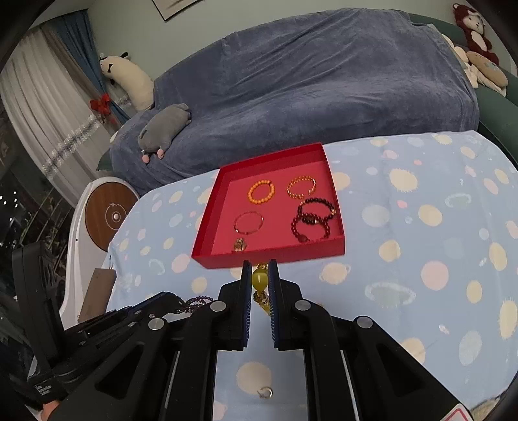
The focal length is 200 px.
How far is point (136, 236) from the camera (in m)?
0.524
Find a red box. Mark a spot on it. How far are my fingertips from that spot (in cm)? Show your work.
Where the fingertips would meet: pixel (261, 273), depth ≈ 12.9 cm
Red box: pixel (283, 211), depth ≈ 37.3 cm
Ahead = object depth - fingertip depth = 37.3 - 12.9 = 24.4 cm
Right of the fingertips ≈ 4.3 cm
Down from the fingertips ≈ -4.9 cm
Straight-line distance = sqrt(ahead^2 + right^2 + down^2) = sqrt(24.4^2 + 4.3^2 + (-4.9)^2) = 25.3 cm
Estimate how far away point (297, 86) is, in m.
0.931
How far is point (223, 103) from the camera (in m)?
1.158
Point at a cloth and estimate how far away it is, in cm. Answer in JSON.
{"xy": [429, 205], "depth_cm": 25.4}
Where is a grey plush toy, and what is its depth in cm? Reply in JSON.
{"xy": [155, 138], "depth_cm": 102.8}
